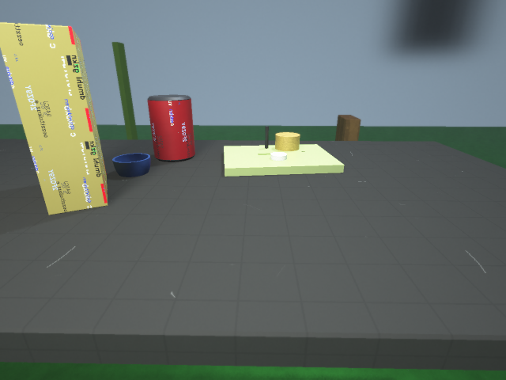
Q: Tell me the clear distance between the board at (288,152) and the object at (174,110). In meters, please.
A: 0.05
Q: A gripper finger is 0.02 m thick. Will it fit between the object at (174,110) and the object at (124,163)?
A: Yes
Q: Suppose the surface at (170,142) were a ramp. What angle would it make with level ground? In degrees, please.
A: 90
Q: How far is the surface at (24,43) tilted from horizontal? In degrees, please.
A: 90
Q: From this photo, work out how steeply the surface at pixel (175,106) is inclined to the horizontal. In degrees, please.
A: 90
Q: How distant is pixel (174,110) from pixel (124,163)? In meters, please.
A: 0.12
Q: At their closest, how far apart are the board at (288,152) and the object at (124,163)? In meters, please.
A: 0.12
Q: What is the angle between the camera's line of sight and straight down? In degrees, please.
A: 68
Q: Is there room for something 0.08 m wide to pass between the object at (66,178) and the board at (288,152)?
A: Yes
